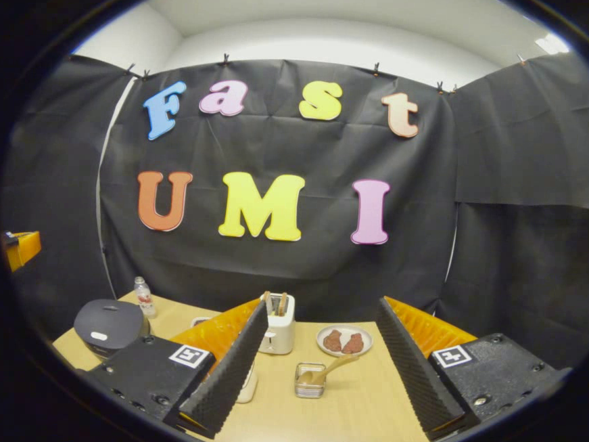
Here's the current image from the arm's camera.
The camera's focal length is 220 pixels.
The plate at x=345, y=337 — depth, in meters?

0.671 meters

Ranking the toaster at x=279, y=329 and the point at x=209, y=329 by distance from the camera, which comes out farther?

The toaster at x=279, y=329

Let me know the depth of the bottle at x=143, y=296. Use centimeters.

63.6 centimeters

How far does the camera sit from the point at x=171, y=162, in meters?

0.899 meters

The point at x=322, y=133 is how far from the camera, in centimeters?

91.5 centimeters

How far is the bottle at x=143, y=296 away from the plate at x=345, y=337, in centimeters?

77.7 centimeters

